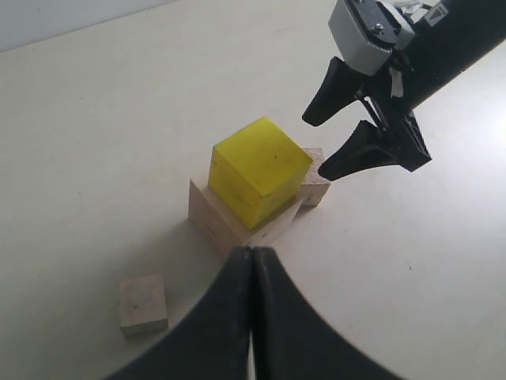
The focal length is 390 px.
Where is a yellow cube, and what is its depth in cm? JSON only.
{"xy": [258, 166], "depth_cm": 30.9}
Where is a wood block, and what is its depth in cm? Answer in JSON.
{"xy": [143, 309], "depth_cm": 33.4}
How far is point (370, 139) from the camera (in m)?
0.294
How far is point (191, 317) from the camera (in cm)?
7.8
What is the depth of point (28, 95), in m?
0.492
